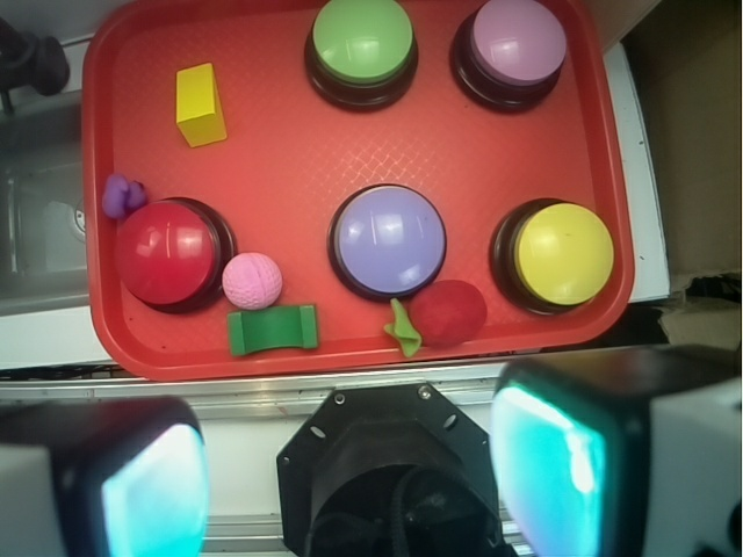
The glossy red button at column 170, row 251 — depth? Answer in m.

0.287 m

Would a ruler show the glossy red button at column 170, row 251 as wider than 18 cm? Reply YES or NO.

NO

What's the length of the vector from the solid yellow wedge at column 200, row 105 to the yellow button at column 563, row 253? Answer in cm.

30.8 cm

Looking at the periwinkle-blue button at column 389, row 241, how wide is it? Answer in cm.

9.1 cm

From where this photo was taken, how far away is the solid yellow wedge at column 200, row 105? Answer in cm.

30.1 cm

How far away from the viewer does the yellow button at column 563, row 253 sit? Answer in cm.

28.5 cm

